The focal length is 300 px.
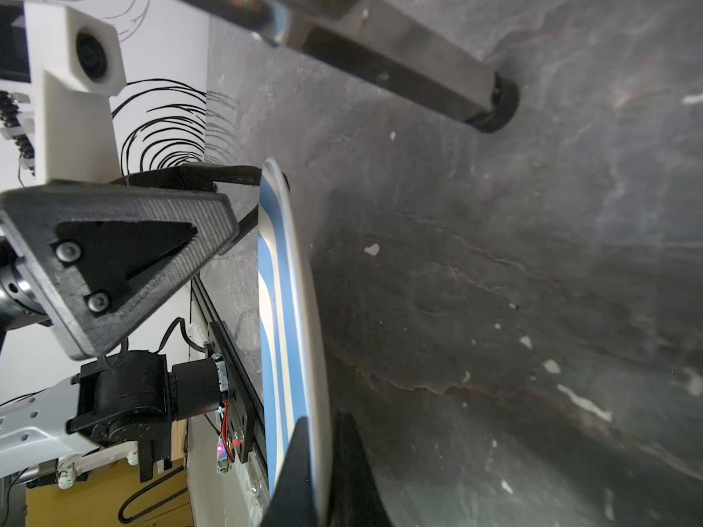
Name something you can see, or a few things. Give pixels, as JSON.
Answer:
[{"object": "striped plate", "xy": [276, 319]}]

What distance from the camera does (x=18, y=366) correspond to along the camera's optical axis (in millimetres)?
523

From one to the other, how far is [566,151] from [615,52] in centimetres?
2.4

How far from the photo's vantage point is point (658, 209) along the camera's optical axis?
7.9 centimetres

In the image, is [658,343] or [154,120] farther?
[154,120]

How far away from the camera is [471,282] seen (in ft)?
0.383

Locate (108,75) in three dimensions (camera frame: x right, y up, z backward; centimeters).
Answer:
(-12.7, 9.2, -14.0)

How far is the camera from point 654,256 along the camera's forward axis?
8.0cm

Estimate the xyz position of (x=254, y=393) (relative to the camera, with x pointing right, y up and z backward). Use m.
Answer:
(-0.106, -0.132, -0.309)

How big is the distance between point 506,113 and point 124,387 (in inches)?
14.88

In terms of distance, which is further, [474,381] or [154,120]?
[154,120]

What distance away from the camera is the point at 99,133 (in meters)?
0.149

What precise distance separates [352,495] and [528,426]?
70 millimetres

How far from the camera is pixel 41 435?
9.67 inches

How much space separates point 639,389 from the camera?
83mm

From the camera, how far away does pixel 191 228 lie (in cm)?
11.3
